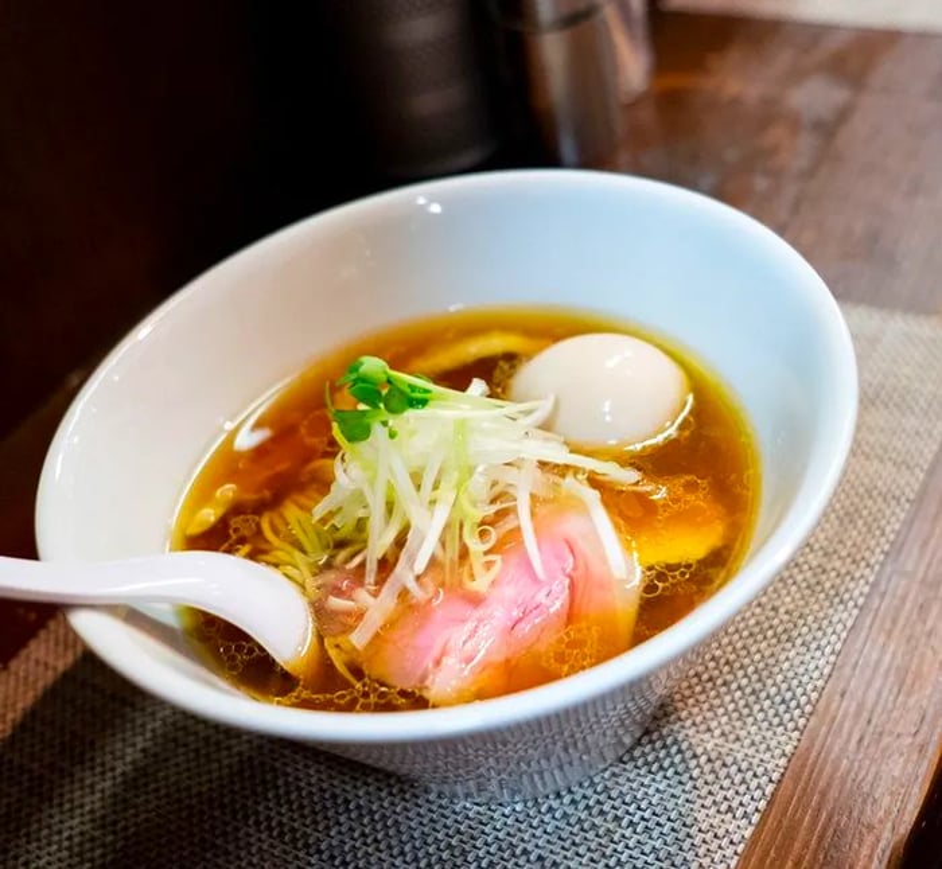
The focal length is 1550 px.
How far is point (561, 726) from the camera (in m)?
0.390
